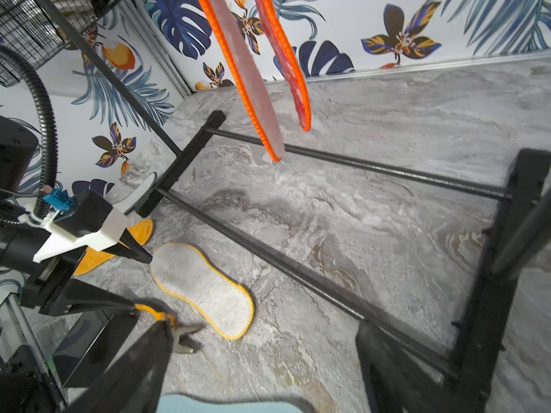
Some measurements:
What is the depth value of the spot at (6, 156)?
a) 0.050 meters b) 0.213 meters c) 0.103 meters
b) 0.213 meters
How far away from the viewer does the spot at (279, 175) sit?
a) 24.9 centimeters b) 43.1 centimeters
b) 43.1 centimeters
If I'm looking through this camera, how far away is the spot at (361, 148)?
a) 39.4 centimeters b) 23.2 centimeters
a) 39.4 centimeters
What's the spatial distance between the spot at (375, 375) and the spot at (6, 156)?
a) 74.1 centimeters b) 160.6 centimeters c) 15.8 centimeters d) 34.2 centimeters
d) 34.2 centimeters
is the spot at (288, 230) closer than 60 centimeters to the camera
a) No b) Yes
b) Yes
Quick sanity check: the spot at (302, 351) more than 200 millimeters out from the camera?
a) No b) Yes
b) Yes
